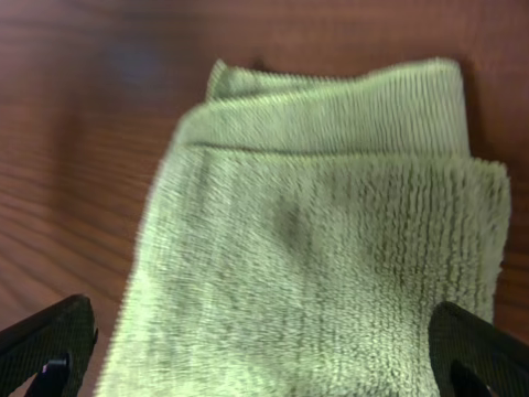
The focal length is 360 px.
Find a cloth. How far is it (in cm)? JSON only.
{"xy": [325, 224], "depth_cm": 15.3}
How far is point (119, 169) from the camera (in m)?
0.221
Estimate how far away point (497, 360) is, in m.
0.068
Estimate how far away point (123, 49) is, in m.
0.240
